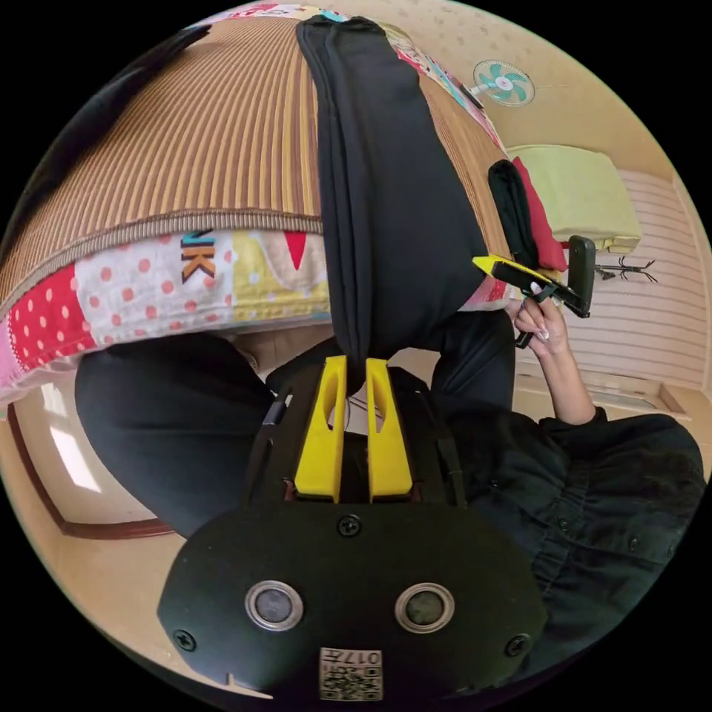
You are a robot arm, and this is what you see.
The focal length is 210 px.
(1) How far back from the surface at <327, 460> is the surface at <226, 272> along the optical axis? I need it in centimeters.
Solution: 4.4 cm
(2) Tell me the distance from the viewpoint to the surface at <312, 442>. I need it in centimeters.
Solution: 7.4 cm
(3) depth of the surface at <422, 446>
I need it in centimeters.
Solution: 7.3 cm
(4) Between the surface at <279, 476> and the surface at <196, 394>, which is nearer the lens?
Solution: The surface at <279, 476>
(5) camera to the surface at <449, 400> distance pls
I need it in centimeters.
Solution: 42.7 cm
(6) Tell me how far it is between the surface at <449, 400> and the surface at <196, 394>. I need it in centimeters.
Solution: 44.3 cm
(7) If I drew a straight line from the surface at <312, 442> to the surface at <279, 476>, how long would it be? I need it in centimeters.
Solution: 1.8 cm
